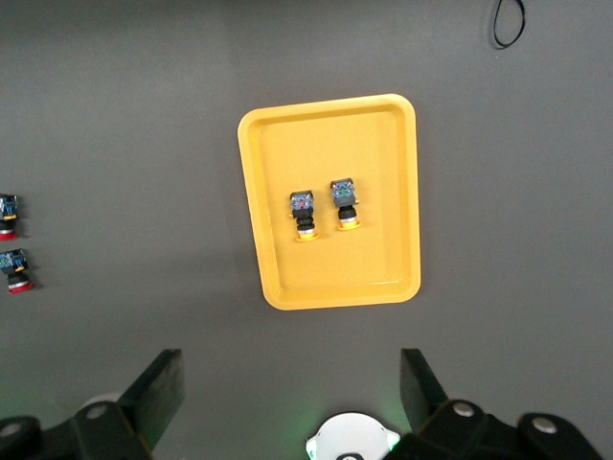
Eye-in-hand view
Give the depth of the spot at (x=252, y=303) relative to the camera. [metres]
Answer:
About 0.676 m.
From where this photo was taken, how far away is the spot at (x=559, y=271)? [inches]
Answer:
Estimated at 24.3 in.
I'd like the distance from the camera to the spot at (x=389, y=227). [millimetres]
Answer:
Close to 616 mm.
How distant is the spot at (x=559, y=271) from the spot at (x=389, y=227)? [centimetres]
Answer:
Looks like 29.8 cm.
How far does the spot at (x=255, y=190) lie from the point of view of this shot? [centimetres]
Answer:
Looks like 58.5 cm.
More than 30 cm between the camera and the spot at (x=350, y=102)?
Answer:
Yes.
